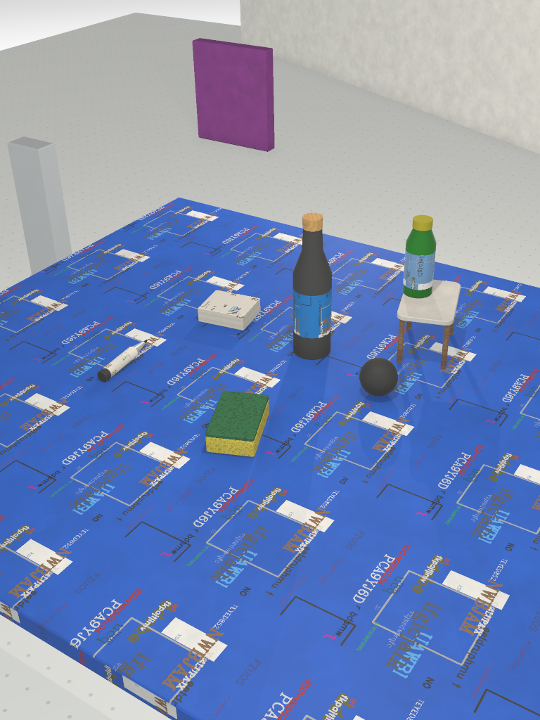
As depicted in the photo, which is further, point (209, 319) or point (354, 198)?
point (354, 198)

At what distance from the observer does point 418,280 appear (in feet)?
4.427

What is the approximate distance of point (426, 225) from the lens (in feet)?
4.293

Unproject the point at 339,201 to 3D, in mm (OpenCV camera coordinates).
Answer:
(297, -673, 3734)

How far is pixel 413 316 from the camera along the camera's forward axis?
1319mm

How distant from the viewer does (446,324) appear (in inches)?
51.52

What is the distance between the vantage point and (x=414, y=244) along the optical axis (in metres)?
1.323

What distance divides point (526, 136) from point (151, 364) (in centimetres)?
332.1

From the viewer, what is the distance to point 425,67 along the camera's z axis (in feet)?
15.241

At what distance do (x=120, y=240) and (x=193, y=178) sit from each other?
89.93 inches

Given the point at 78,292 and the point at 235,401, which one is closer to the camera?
the point at 235,401

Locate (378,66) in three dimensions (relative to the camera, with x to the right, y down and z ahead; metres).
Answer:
(0.613, -1.658, 4.964)

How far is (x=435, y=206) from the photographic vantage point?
12.036ft

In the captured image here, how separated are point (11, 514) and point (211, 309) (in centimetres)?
51.9

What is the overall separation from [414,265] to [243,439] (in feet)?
1.290

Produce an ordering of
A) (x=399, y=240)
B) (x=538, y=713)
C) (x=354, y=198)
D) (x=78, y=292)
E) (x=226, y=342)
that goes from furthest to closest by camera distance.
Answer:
(x=354, y=198) > (x=399, y=240) > (x=78, y=292) > (x=226, y=342) > (x=538, y=713)

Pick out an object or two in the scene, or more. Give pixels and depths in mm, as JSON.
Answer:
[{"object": "marker", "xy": [119, 362], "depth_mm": 1368}, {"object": "box", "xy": [229, 309], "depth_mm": 1478}]

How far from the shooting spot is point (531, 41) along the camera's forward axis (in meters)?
4.004
